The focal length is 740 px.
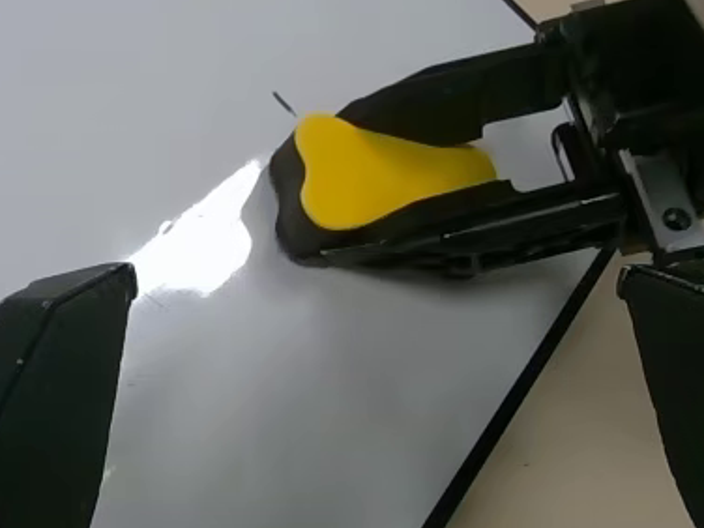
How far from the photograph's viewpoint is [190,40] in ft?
0.709

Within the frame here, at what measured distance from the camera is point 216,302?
7.20 inches

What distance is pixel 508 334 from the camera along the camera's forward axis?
0.220 m

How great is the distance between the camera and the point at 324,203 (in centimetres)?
18.2

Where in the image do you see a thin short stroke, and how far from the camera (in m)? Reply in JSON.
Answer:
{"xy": [283, 103], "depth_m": 0.222}

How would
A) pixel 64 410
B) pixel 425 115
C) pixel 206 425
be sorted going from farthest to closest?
1. pixel 425 115
2. pixel 206 425
3. pixel 64 410

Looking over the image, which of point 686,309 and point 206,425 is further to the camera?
point 206,425

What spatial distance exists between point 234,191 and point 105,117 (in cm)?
3.9

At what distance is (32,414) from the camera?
0.069 m

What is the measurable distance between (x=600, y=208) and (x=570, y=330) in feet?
0.228

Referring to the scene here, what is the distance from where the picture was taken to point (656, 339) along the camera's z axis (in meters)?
0.100

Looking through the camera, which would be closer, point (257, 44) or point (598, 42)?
point (598, 42)

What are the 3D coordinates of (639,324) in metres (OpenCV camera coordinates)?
(0.040, 0.008, 0.105)

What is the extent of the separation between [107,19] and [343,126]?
0.248 ft

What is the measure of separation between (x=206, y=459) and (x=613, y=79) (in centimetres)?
12.8

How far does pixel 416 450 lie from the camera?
19.0 cm

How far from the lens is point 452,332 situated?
211 mm

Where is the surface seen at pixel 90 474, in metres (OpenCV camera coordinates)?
(-0.030, 0.024, 0.085)
